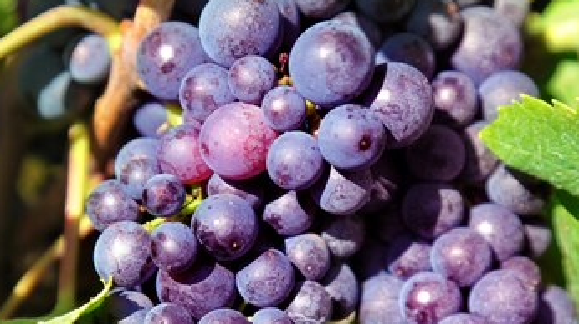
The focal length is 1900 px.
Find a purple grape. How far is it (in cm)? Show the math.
Location: (332, 62)
Endpoints: (305, 99), (357, 27)
Span in the image = sqrt((357 - 305)^2 + (99 - 27)^2) = 89 px
Physical span: about 1.4 cm
Distance = focal length * physical span / span in the image = 1900 * 1.4 / 89 = 29.9 cm
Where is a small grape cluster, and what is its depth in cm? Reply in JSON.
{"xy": [297, 246], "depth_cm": 32.2}
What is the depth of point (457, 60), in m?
0.349
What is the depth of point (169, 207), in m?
0.315
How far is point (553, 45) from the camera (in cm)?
37.8
